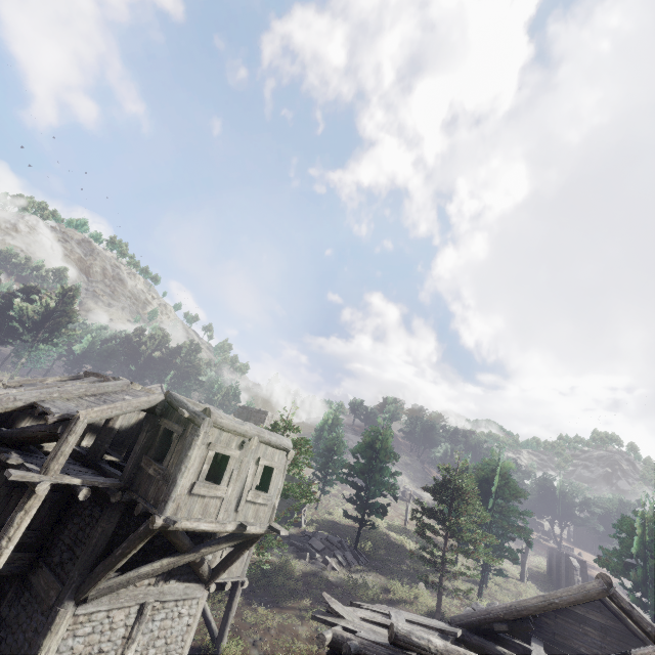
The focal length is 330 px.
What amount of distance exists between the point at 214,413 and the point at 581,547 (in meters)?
99.7

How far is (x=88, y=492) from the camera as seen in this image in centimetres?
902

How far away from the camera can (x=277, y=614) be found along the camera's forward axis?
1672 centimetres

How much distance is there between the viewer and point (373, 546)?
30688 millimetres

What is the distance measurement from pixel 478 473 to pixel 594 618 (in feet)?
57.8

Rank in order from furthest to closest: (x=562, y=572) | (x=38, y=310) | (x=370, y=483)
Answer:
1. (x=38, y=310)
2. (x=562, y=572)
3. (x=370, y=483)

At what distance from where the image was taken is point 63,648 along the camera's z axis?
8.80 meters

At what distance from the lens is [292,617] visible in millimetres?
16703

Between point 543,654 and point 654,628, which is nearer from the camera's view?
point 654,628

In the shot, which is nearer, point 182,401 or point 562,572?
point 182,401

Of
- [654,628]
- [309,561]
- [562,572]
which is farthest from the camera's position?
[562,572]

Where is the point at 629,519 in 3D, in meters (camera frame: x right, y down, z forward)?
(21.44, 13.60, 23.22)

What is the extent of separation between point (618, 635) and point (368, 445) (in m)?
18.4

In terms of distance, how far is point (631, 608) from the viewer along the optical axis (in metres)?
9.94

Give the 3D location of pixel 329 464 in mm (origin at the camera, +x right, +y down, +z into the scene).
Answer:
(173, 15436, 37000)

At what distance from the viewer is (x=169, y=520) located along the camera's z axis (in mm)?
8797

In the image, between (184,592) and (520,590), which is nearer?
(184,592)

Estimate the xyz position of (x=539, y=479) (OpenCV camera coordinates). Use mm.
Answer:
(42351, 30309, 65312)

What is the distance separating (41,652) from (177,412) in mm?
6456

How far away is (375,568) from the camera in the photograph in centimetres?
2542

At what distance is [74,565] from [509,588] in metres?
37.5

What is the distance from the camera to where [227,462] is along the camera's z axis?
10703 millimetres

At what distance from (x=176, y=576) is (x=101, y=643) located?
2.37 meters
